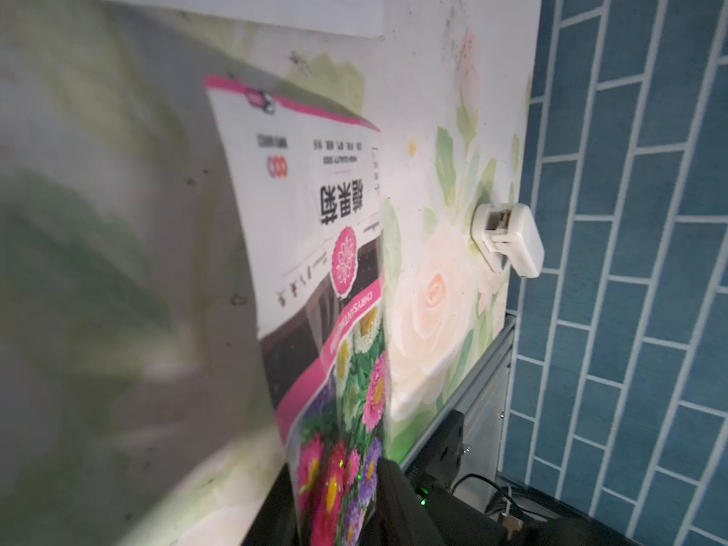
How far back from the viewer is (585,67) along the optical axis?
356mm

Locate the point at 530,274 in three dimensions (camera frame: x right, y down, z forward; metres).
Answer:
(0.157, 0.003, 0.307)

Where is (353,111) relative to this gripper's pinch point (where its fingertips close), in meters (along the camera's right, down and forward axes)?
(0.003, -0.117, 0.037)

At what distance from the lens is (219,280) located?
9.0cm

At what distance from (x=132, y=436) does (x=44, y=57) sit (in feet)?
0.272

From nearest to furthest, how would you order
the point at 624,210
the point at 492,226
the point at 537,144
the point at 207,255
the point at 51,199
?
the point at 51,199
the point at 207,255
the point at 492,226
the point at 624,210
the point at 537,144

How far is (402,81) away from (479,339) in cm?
25.9

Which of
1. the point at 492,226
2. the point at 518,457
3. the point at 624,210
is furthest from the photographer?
the point at 518,457

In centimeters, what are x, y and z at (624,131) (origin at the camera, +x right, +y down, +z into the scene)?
(26.7, -13.6, 35.1)

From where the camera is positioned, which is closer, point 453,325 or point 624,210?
point 453,325

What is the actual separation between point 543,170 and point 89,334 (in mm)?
454

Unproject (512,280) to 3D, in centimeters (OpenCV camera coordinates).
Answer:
(20.8, 1.2, 45.2)

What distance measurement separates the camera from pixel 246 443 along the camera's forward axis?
10.6 centimetres

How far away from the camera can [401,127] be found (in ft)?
0.528

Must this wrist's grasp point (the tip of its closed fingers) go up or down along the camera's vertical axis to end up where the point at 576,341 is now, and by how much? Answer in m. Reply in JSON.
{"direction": "down", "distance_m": 0.030}

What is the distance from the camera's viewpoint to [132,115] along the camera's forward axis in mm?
69

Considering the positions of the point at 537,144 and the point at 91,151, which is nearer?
the point at 91,151

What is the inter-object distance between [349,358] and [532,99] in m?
0.403

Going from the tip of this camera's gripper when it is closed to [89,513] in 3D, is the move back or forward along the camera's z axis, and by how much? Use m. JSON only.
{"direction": "back", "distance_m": 0.022}

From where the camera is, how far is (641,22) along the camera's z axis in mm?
326

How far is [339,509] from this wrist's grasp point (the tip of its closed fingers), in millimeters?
19

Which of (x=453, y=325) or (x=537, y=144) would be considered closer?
(x=453, y=325)

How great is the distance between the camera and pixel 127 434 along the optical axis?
0.245 feet

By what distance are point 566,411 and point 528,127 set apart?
36.3 centimetres

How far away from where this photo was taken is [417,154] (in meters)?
0.177

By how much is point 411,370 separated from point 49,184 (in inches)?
7.78

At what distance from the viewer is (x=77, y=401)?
0.066 meters
